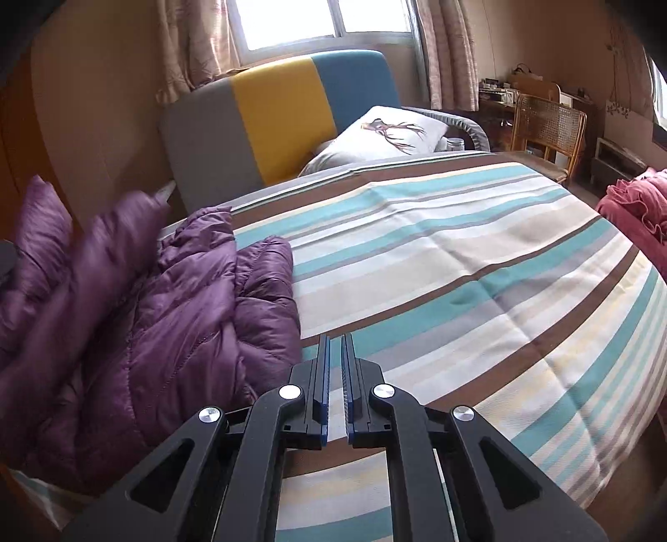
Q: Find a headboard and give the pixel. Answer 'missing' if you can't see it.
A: [271, 117]
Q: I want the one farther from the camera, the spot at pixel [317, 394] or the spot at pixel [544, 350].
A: the spot at pixel [544, 350]
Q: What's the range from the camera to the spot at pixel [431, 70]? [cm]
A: 101.2 centimeters
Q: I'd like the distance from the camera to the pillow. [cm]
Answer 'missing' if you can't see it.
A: 71.1 centimeters
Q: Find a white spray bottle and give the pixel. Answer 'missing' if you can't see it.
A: missing
